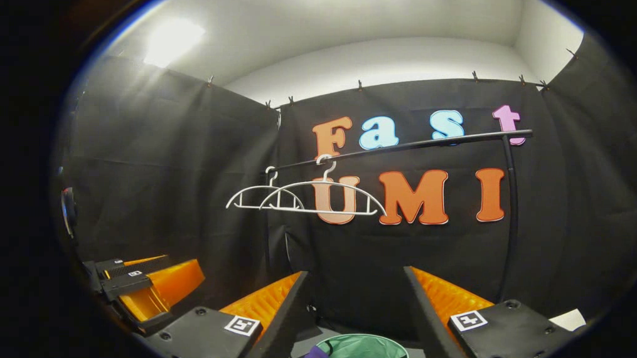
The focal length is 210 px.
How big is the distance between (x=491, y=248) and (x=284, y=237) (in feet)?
4.39

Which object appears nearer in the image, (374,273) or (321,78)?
(374,273)

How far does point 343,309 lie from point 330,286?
0.717 ft

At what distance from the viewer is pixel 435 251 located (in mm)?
851

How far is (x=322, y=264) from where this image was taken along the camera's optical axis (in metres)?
1.22

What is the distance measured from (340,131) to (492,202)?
1054 mm

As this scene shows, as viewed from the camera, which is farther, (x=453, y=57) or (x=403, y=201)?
(x=453, y=57)

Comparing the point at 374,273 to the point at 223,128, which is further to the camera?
the point at 223,128

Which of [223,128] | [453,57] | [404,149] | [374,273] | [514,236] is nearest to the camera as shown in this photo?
[514,236]

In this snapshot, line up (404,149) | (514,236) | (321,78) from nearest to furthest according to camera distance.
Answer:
(514,236) < (404,149) < (321,78)

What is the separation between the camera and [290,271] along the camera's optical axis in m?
1.35

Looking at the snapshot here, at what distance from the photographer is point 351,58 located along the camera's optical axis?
6.513 feet

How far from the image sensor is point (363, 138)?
3.970 feet

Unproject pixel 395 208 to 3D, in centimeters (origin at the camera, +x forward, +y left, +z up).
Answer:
(101.6, -41.4, -18.1)

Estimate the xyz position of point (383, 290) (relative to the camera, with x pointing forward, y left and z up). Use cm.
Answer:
(96.6, -35.6, -74.8)

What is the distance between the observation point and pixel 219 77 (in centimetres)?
272.3

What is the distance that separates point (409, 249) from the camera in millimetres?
933

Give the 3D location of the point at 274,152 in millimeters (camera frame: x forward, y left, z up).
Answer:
(1544, 349, 233)

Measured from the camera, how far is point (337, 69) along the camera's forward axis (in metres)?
2.02

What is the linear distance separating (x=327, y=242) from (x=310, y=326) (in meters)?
0.78

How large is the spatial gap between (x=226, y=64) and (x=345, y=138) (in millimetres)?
2642

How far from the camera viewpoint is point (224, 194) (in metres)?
1.14

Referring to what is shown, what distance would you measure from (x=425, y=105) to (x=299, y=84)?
1.69m
